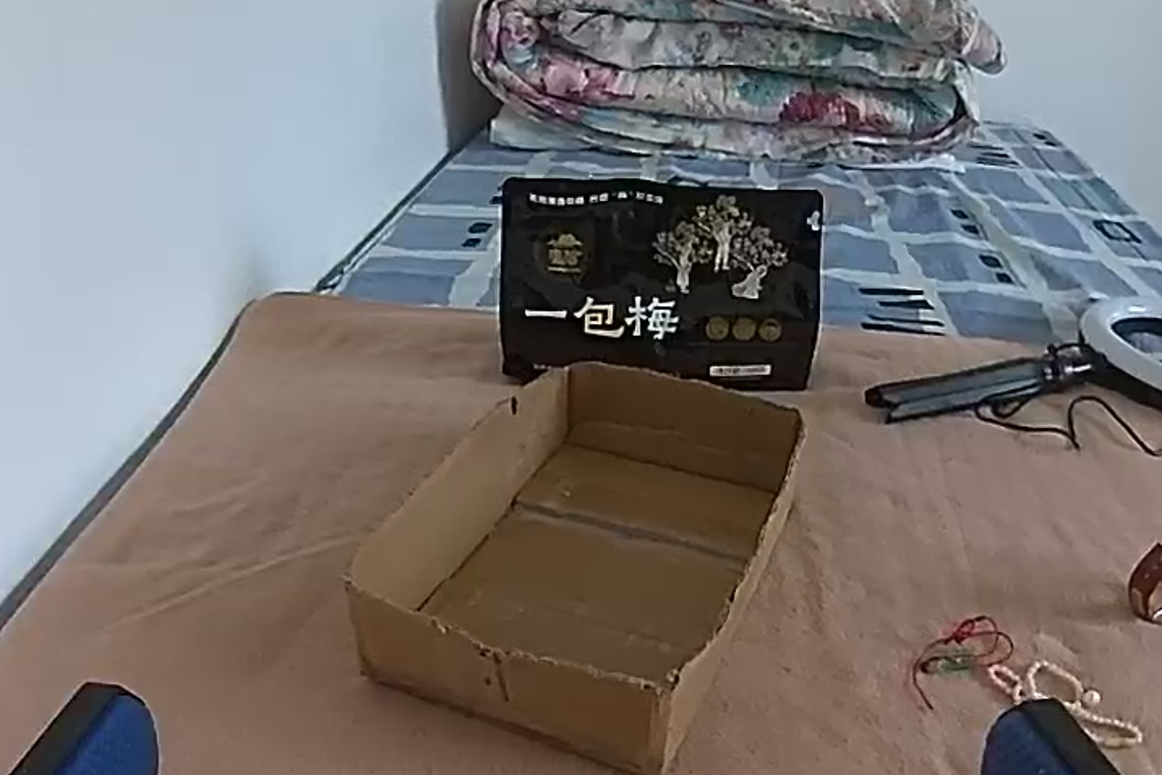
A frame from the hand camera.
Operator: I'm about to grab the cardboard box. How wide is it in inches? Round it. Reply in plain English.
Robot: Probably around 7 in.
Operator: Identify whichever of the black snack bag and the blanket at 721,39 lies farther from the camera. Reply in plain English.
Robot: The blanket is the farther one.
